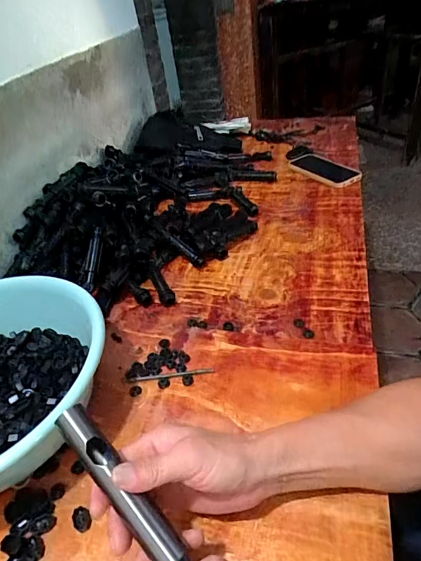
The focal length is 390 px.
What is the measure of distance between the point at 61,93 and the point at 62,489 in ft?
2.475

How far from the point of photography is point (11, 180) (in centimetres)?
69.2

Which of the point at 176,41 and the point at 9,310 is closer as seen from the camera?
the point at 9,310

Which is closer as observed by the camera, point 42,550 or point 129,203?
point 42,550

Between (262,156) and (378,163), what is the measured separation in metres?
1.432

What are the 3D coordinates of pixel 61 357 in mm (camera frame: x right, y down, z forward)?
(-198, 102, 511)

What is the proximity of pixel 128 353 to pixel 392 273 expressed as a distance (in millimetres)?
1265

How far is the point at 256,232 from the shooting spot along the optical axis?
2.348ft

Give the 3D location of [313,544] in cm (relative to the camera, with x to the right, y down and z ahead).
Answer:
(8.9, 23.0, 33.5)

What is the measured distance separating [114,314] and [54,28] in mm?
879

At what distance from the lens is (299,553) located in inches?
13.05

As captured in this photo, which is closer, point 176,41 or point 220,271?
point 220,271

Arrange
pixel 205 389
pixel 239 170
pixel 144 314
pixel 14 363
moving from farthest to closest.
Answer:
pixel 239 170
pixel 144 314
pixel 14 363
pixel 205 389

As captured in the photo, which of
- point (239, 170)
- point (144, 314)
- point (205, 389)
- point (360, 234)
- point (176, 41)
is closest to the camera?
point (205, 389)

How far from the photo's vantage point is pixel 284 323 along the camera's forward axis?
54.5 cm

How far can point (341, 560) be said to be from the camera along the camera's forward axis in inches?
12.81

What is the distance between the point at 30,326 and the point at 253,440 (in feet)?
1.262

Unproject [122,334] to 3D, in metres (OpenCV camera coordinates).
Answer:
(-0.129, 0.079, 0.565)

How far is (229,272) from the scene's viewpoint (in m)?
0.652

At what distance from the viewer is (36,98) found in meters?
0.738

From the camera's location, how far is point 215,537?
0.347m

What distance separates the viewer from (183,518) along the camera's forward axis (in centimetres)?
36.0

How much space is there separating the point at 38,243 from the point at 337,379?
1.748 ft
